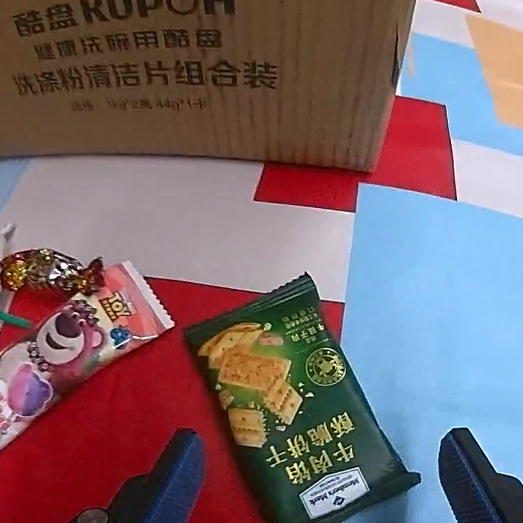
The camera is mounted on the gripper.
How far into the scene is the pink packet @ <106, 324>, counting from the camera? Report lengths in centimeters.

About 14.6 cm from the camera.

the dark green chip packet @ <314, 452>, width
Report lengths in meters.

Best guess: 0.045 m.

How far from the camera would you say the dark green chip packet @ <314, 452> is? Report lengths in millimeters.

Somewhere near 130 mm.

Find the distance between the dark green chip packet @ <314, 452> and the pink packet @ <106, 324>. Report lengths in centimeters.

Best guess: 8.9 cm.

